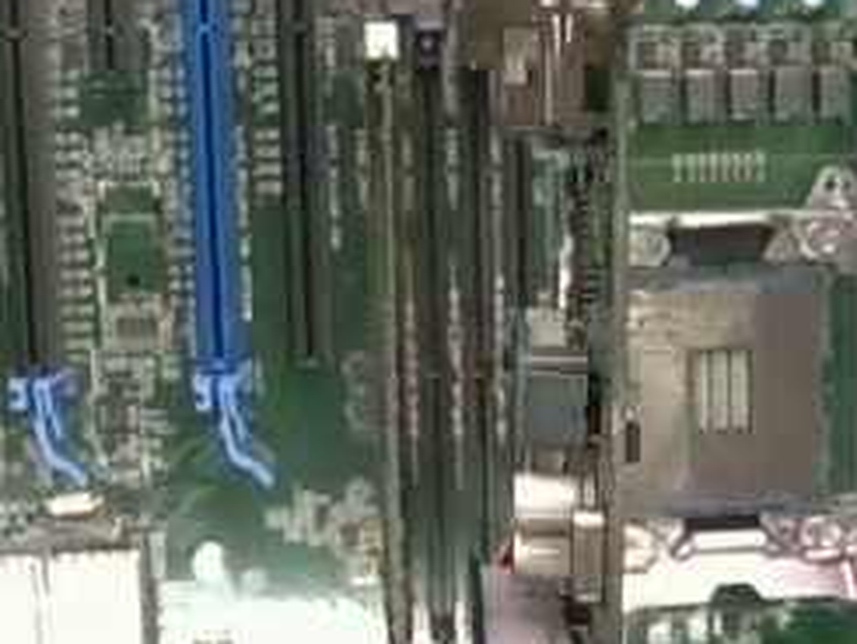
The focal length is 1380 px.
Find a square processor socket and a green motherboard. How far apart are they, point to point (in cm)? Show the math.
Square processor socket: at (729, 344), depth ≈ 32.3 cm
Green motherboard: at (131, 540), depth ≈ 31.8 cm
Offset across the image ≈ 14.6 cm
Depth offset = 32.3 - 31.8 = 0.5 cm
Total distance = √(offset across the image² + depth offset²) = √(14.6² + 0.5²) = 14.6 cm
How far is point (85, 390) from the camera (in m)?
0.31
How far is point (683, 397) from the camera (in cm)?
32.3
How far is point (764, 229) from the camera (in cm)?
32.0
